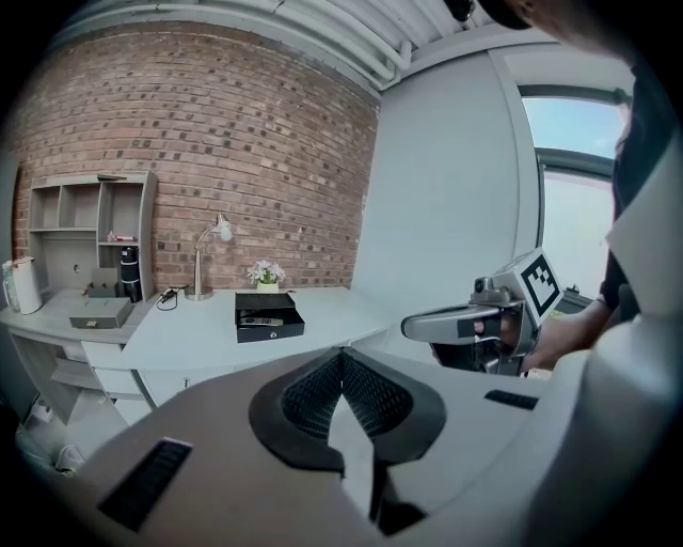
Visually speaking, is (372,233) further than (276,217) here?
Yes

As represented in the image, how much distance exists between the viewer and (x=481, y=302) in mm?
162

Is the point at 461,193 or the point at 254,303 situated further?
the point at 461,193

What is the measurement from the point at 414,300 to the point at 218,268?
3.887 feet

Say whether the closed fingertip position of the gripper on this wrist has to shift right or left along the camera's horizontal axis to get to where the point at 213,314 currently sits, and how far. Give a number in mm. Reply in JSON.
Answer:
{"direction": "left", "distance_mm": 535}

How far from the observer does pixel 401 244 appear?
3.422ft

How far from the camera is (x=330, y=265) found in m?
1.243

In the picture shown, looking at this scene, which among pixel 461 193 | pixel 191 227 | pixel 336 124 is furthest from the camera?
pixel 336 124

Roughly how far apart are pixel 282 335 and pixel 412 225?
0.967 meters

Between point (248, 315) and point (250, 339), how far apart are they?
0.141 m

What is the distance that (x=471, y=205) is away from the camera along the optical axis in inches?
26.75

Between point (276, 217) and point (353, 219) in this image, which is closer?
point (276, 217)

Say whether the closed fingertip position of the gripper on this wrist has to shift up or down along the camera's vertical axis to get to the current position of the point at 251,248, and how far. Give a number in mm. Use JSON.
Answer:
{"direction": "up", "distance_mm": 188}

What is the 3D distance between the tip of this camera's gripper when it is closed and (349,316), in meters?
0.752

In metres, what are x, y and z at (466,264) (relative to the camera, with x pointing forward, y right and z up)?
(0.710, 0.663, 0.035)

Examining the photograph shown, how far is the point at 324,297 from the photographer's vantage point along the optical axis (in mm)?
1050

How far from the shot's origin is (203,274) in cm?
74.5

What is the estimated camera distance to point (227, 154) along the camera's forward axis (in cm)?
65.8

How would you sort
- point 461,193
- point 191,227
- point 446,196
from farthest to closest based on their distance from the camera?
point 446,196, point 461,193, point 191,227

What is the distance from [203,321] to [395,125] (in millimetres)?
1797

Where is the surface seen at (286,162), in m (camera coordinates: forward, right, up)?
(0.859, -0.322, 0.666)

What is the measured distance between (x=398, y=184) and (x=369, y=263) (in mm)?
637

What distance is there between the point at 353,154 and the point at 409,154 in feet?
1.395

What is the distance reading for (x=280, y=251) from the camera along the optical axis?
98.9 centimetres

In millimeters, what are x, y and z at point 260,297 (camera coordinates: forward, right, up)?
(673, -347, -118)

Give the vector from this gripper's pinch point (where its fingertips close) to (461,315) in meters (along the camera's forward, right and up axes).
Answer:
(0.026, 0.114, 0.009)

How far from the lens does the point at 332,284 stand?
1.299m
